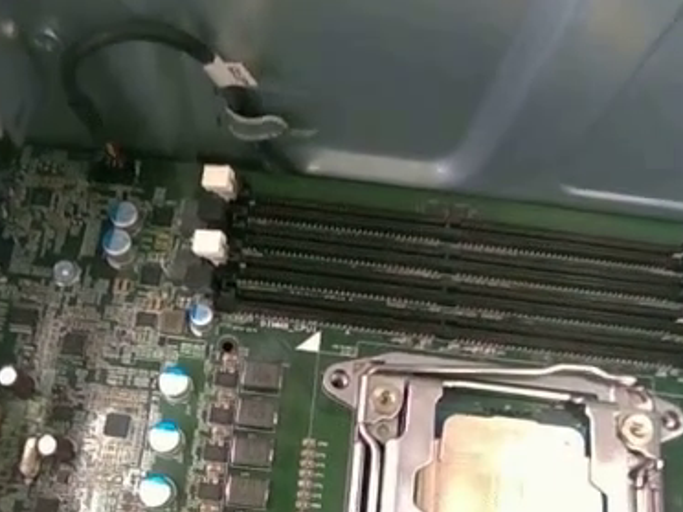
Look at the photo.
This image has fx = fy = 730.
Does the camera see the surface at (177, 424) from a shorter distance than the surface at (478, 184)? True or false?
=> true
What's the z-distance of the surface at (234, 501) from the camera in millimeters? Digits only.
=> 184
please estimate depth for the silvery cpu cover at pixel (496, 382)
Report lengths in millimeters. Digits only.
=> 203
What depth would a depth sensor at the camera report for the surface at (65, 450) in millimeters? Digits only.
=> 182
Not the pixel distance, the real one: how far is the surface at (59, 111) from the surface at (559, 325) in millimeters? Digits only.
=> 154
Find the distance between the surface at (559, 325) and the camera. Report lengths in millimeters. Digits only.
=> 215
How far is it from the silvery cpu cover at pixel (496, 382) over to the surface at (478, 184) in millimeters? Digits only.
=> 61
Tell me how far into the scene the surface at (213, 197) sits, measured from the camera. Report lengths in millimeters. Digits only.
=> 200
